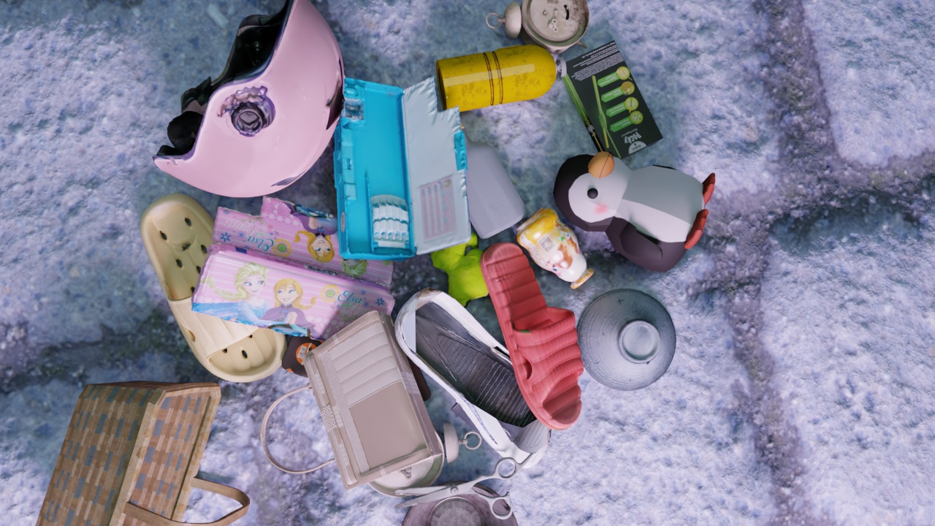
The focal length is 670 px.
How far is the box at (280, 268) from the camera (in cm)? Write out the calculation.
Endpoints: (207, 252), (394, 305)
True span ≈ 23.2 cm
Span in the image = √((394 − 207)² + (305 − 252)²) = 194 px
Distance = focal length × true span / span in the image = 670 × 23.2 / 194 = 80.1 cm
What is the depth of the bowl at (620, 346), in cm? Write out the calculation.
Endpoints: (626, 289), (626, 390)
True span ≈ 13.2 cm
Span in the image = 390 − 289 = 101 px
Distance = focal length × true span / span in the image = 670 × 13.2 / 101 = 87.6 cm
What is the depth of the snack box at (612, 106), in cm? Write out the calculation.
Endpoints: (584, 53), (635, 153)
True span ≈ 15.1 cm
Span in the image = √((635 − 584)² + (153 − 53)²) = 112 px
Distance = focal length × true span / span in the image = 670 × 15.1 / 112 = 90.3 cm
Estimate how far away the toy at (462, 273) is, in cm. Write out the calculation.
Endpoints: (452, 246), (478, 298)
True span ≈ 7.6 cm
Span in the image = √((478 − 452)² + (298 − 246)²) = 58 px
Distance = focal length × true span / span in the image = 670 × 7.6 / 58 = 87.8 cm
